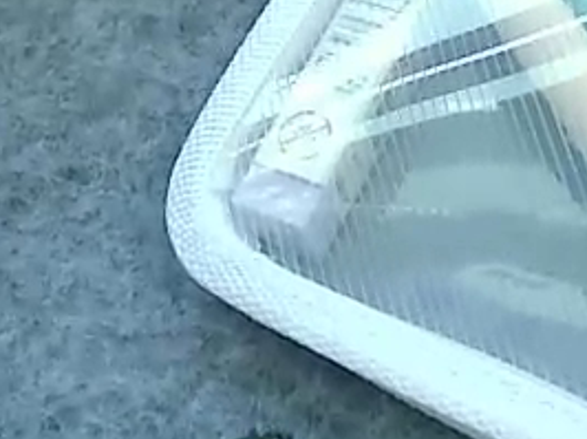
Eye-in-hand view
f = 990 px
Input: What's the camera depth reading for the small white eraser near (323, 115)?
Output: Estimated at 19.7 cm.
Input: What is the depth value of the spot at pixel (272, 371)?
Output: It's about 17.9 cm away.
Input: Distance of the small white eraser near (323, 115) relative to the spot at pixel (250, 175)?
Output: Close to 2.0 cm.
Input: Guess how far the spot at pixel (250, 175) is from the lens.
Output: That's 19.0 cm.
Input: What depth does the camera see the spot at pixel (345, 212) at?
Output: Roughly 19.0 cm.
